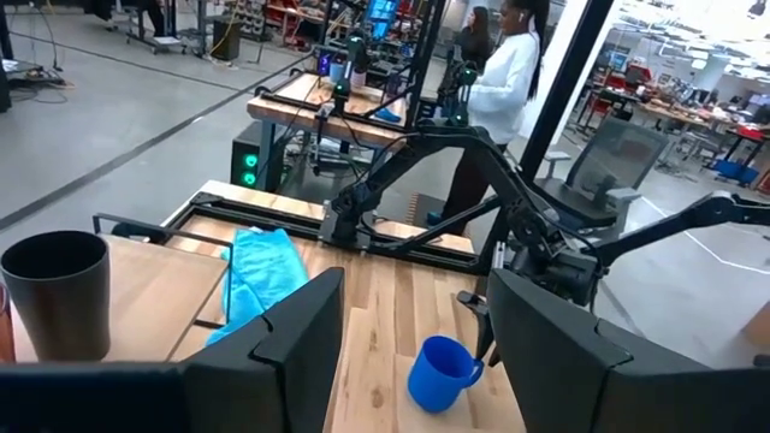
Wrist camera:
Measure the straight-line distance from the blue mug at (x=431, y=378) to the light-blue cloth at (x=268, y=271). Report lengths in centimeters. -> 40.6cm.
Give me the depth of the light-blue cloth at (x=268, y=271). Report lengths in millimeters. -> 815mm.
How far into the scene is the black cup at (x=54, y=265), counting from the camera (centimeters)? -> 37.3cm.
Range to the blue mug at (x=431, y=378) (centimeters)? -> 60.0cm.
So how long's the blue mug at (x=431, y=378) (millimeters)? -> 116mm.
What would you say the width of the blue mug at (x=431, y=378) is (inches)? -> 3.2in.
